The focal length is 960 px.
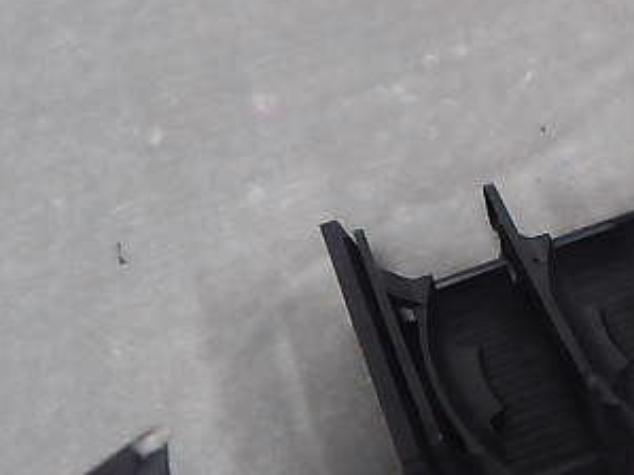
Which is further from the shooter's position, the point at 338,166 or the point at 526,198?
the point at 338,166

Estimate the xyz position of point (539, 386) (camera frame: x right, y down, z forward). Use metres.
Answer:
(0.097, 0.065, 0.415)

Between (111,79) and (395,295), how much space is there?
0.277m

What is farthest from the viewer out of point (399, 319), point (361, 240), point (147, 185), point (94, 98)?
point (94, 98)

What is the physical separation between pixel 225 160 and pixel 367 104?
8.7cm

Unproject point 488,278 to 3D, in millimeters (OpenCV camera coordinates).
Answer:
(82, 20, 456)

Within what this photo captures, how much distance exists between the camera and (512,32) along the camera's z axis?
567 millimetres

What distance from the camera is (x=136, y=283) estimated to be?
0.510 metres

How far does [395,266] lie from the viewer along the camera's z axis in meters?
0.479

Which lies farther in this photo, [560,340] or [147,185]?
[147,185]

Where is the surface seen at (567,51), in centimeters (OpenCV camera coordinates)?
(14.5, -10.8, 54.6)

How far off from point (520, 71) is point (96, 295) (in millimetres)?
265

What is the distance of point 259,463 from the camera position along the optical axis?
0.428 metres

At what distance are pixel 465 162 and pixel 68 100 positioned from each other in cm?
25.8

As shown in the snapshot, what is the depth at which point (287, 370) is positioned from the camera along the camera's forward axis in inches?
17.92

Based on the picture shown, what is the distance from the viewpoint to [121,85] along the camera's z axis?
613 mm

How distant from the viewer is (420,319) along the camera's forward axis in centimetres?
43.2

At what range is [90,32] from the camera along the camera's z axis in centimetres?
65.5

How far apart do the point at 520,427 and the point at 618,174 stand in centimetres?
15.3

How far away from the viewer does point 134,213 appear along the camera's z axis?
54.2cm

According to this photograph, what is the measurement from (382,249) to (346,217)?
0.031 m

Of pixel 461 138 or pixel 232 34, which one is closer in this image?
pixel 461 138

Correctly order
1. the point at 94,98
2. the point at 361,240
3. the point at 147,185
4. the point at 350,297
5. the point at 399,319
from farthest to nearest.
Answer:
the point at 94,98
the point at 147,185
the point at 361,240
the point at 399,319
the point at 350,297
